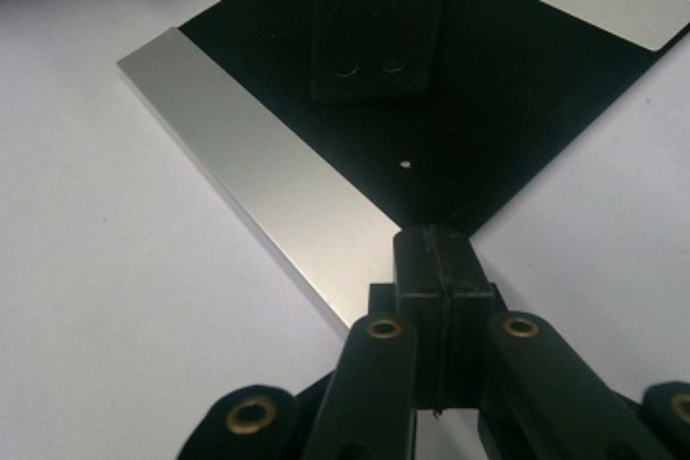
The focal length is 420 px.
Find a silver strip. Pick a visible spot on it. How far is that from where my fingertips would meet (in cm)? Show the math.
Where the fingertips would meet: at (423, 254), depth ≈ 11.2 cm
Silver strip: at (263, 181), depth ≈ 12.3 cm
Ahead = object depth − fingertip depth = 12.3 − 11.2 = 1.1 cm
Right of the fingertips ≈ -4.6 cm
Down from the fingertips ≈ -2.1 cm
Total distance = √(ahead² + right² + down²) = √(1.1² + (-4.6)² + (-2.1)²) = 5.2 cm
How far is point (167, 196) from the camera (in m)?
0.140
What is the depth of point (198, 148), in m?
0.146
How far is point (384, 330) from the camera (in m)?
0.071
